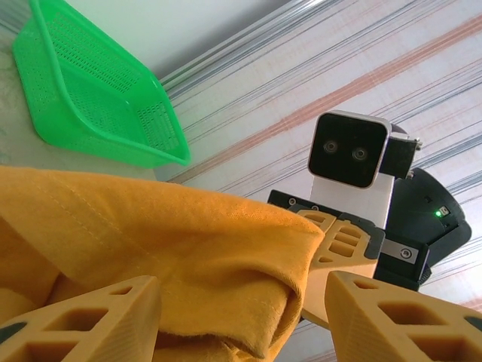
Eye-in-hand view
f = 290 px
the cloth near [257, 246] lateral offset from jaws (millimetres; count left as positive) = -7
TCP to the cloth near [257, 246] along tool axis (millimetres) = 24
